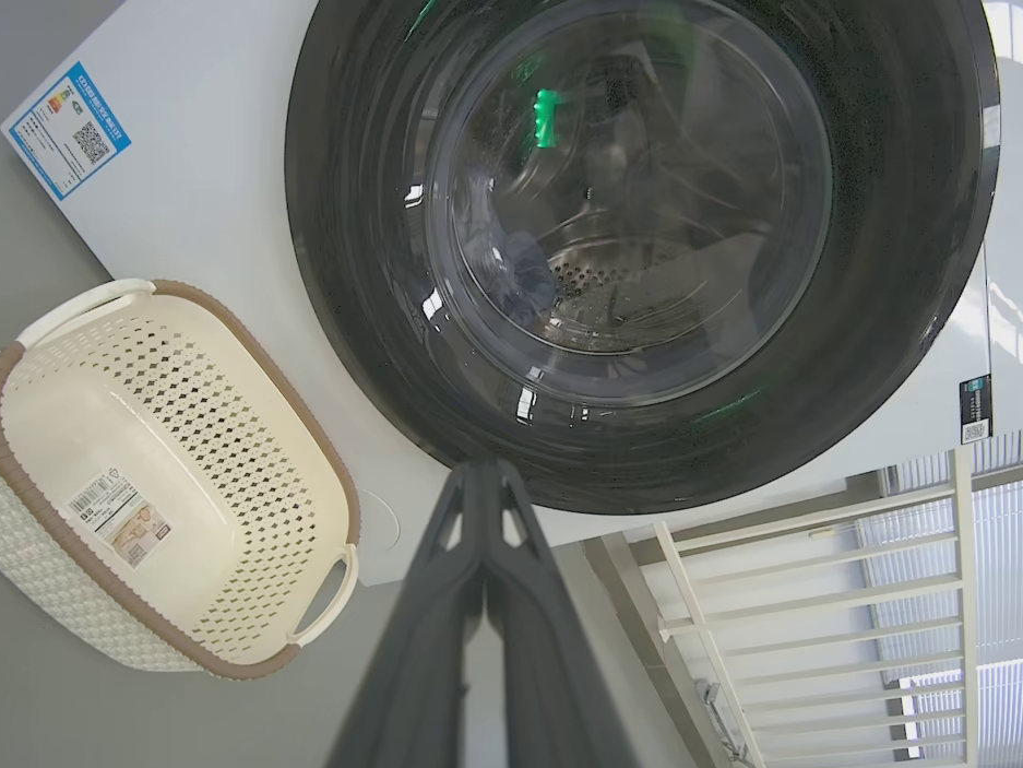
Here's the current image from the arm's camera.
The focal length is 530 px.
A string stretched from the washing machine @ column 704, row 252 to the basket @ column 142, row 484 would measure 519 mm.
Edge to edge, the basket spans 281 mm.
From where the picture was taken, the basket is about 472 mm away.
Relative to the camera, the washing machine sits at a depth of 412 mm.
